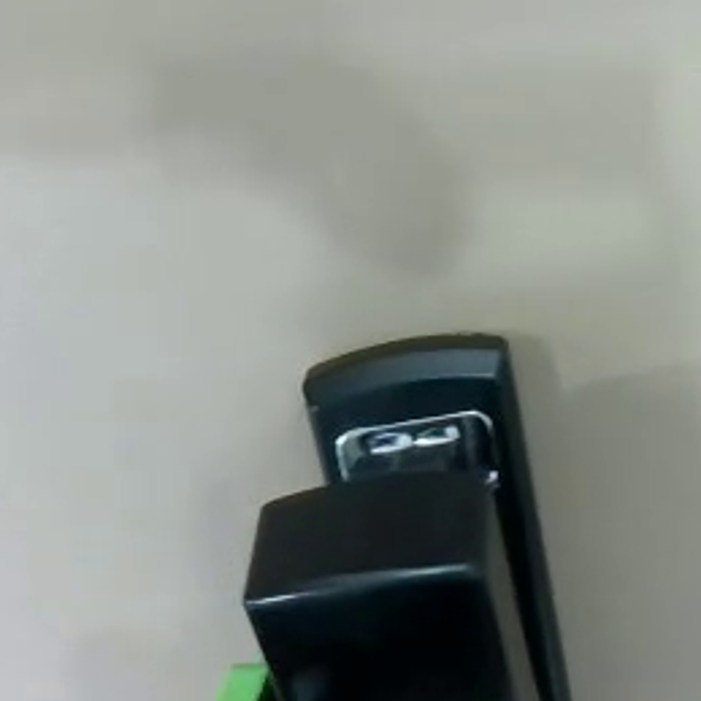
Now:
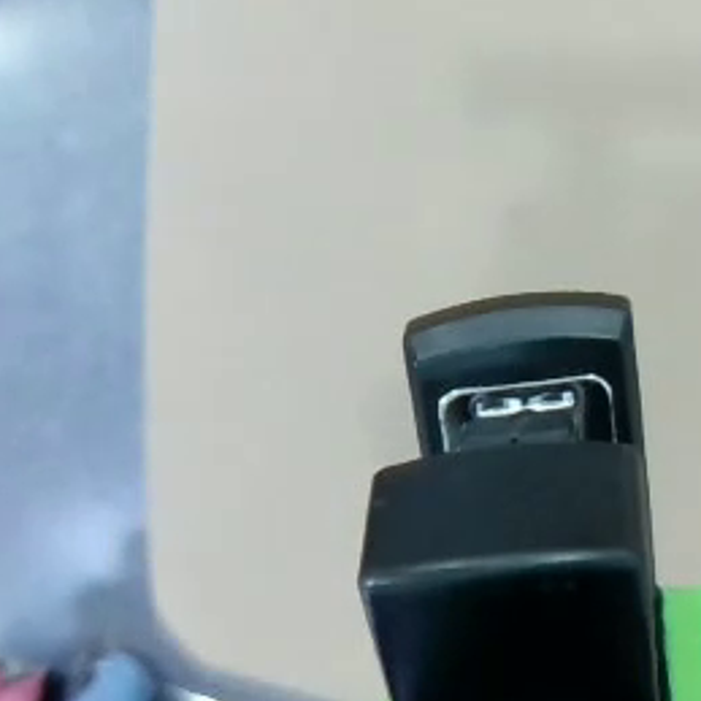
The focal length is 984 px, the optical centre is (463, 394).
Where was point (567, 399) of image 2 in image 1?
moved
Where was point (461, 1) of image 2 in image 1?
[59, 342]
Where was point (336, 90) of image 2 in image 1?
out of view
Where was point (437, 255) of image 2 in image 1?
out of view
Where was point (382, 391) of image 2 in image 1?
out of view
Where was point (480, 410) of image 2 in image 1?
moved
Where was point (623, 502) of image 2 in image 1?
on the gripper
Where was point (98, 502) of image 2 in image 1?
out of view
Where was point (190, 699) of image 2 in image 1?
out of view
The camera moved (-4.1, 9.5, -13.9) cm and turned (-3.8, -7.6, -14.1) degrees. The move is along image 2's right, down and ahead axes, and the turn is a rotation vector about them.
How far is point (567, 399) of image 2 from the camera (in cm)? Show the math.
Match in image 1: it moved, so can't triangulate
Estimated depth ~ 13.2 cm
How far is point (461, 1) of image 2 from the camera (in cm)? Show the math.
Match in image 1: (59, 342)
Lens distortion: too large to triangulate
Estimated depth ~ 30.4 cm
